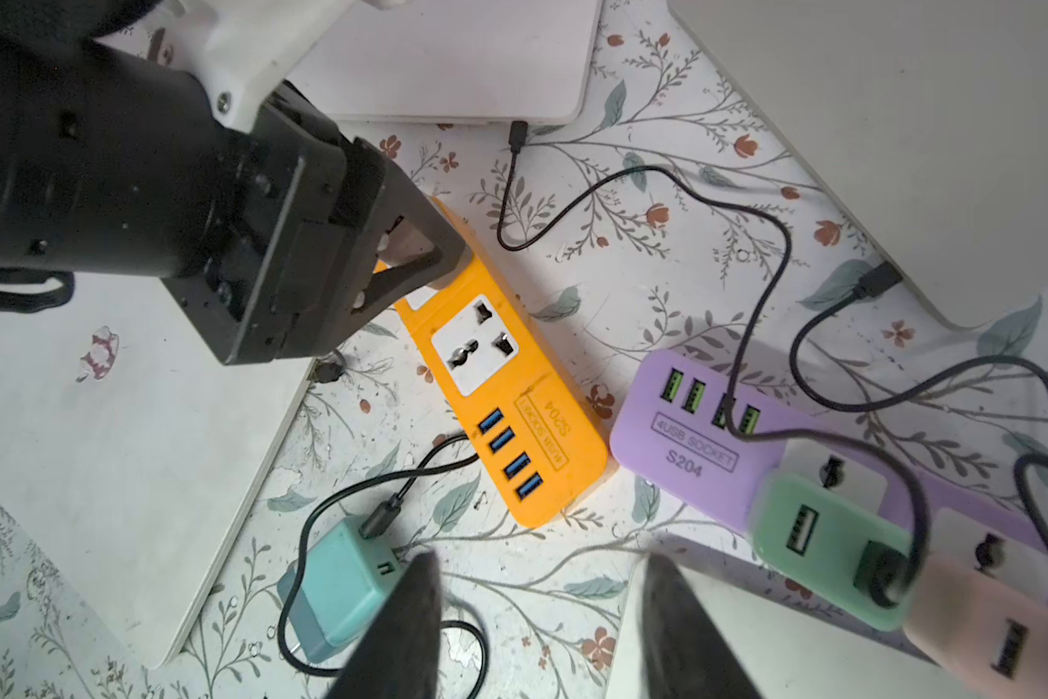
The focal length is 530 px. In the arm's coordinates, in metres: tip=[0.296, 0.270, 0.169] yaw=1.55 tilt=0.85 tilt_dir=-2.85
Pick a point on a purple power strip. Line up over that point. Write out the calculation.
Purple power strip: at (670, 443)
Going straight down, the gripper lands at: (655, 527)
Offset right in the image: about 0.011 m
Offset up in the image: about 0.031 m
Image right, in the arm's axes = (cos(yaw), sin(yaw)) = (cos(1.55), sin(1.55)) = (0.021, 1.000)
Image up, in the arm's axes = (-sin(yaw), cos(yaw)) = (-1.000, 0.021)
Move = offset right * image right + offset up * image up = 0.011 * (0.021, 1.000) + 0.031 * (-1.000, 0.021) = (-0.031, 0.012) m
Target = tip + move = (0.296, 0.270) + (-0.031, 0.012) = (0.265, 0.282) m
Distance to move = sqrt((-0.031)^2 + 0.012^2) = 0.033 m
Lined up before moving (within 0.02 m)? 0.033 >= 0.02, so no
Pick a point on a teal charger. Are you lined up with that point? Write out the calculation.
Teal charger: at (352, 577)
Going straight down, the gripper lands at: (655, 527)
Offset right in the image: about -0.135 m
Offset up in the image: about -0.022 m
Image right, in the arm's axes = (cos(yaw), sin(yaw)) = (cos(1.55), sin(1.55)) = (0.021, 1.000)
Image up, in the arm's axes = (-sin(yaw), cos(yaw)) = (-1.000, 0.021)
Move = offset right * image right + offset up * image up = -0.135 * (0.021, 1.000) + (-0.022) * (-1.000, 0.021) = (0.019, -0.135) m
Target = tip + move = (0.296, 0.270) + (0.019, -0.135) = (0.315, 0.135) m
Distance to move = sqrt(0.019^2 + (-0.135)^2) = 0.136 m
Lined up (within 0.02 m)? 0.136 >= 0.02, so no
